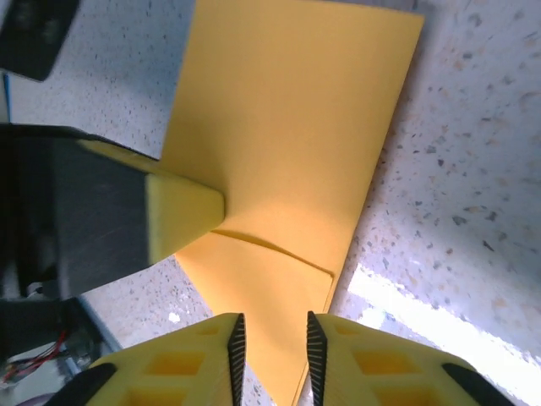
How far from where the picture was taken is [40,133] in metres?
0.129

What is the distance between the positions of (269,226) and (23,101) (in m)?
0.483

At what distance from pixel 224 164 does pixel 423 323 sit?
108 millimetres

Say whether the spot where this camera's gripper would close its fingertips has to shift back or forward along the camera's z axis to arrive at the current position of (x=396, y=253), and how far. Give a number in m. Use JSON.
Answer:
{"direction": "forward", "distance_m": 0.038}

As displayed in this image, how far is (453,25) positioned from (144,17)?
0.208 m

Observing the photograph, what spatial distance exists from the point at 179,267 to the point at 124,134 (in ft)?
0.394

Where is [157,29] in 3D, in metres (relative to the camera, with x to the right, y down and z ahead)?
(-0.077, -0.120, 0.223)

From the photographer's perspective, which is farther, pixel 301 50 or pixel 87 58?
pixel 87 58

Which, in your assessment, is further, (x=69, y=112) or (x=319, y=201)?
(x=69, y=112)

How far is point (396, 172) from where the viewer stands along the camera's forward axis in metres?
0.127

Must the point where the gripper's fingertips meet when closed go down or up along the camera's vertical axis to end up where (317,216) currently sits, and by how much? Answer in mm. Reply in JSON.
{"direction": "up", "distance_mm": 30}

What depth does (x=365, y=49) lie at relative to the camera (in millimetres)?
124

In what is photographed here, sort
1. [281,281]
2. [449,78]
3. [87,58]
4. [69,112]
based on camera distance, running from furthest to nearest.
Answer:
[69,112] → [87,58] → [281,281] → [449,78]

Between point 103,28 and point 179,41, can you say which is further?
point 103,28

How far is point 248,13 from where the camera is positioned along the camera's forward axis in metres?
0.145

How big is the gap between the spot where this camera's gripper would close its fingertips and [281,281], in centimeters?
6.3

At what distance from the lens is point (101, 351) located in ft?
1.163

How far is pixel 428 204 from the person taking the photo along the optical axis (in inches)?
4.76

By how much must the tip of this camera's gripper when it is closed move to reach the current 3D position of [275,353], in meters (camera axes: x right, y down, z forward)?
(0.001, 0.040, 0.075)

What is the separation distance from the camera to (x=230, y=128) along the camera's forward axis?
0.505ft

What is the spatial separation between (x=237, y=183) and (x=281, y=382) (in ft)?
0.342

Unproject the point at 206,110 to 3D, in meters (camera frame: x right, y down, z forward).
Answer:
(-0.031, -0.046, 0.159)

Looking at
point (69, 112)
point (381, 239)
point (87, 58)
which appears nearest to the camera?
point (381, 239)

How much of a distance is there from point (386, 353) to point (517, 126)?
0.271ft

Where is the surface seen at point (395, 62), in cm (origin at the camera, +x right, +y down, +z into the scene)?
(4.5, -5.3, 12.0)

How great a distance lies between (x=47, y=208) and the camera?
11.7 cm

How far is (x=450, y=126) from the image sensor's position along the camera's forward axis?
4.46 inches
